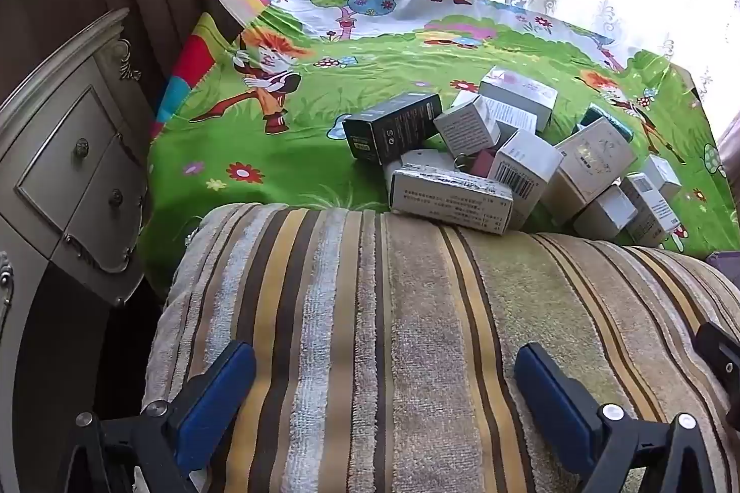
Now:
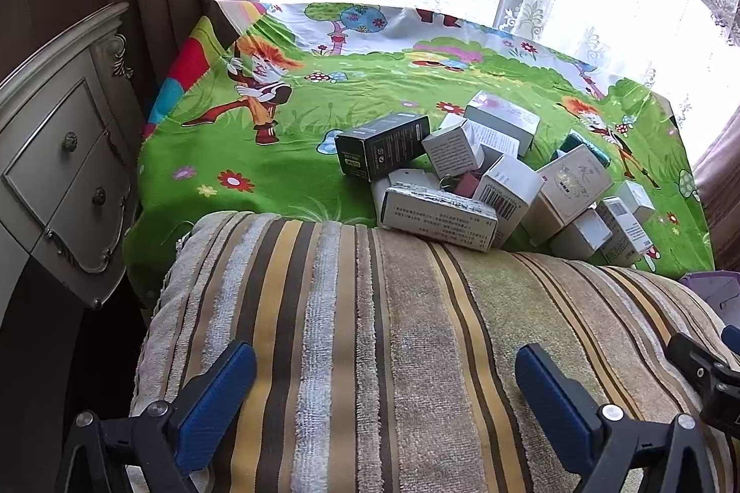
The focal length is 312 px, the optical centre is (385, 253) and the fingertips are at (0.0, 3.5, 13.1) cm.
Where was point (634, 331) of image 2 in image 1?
[660, 320]
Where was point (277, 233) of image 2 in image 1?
[280, 224]
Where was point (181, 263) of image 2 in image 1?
[186, 260]
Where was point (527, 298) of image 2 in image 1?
[544, 287]
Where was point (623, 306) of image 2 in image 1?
[650, 291]
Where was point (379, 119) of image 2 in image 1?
[388, 101]
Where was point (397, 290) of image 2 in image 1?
[401, 281]
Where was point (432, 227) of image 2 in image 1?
[443, 210]
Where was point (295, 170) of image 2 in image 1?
[304, 158]
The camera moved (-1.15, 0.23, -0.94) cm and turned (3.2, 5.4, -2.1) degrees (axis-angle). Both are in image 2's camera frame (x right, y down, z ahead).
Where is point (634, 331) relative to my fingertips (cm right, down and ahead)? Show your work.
Match in image 1: (660, 320)
Lens distortion: too large to triangulate
Depth: about 13.6 cm
Right of the camera: about 14.7 cm
Down from the camera: about 4.6 cm
From the fingertips = (right, down, depth) - fingertips = (14.7, 4.6, 13.6) - (0.0, 3.5, 13.1) = (14.7, 1.1, 0.5) cm
Between the fingers? no
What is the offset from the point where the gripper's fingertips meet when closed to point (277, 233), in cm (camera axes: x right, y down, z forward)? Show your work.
Match in image 1: (280, 224)
Lens distortion: small
Corrected for the turn = (280, 224) rotated by (-3.2, -5.4, 2.1) degrees = (247, 236)
Shift in x = 247 - 277 = -30 px
Pixels from centre = 247 - 385 = -138 px
Depth = (focal length * move right - pixels from centre * move ahead) / shift = (312 * (-1.15) - (-138) * (-0.94)) / (-30) = (-358.8 - 129.72) / (-30) = -488.52 / (-30) = 16.3 cm
Right of the camera: about -5.9 cm
Down from the camera: about -1.1 cm
From the fingertips = (right, down, depth) - fingertips = (-5.9, -1.1, 16.3) - (0.0, 3.5, 13.1) = (-5.9, -4.6, 3.2) cm
Between the fingers? no
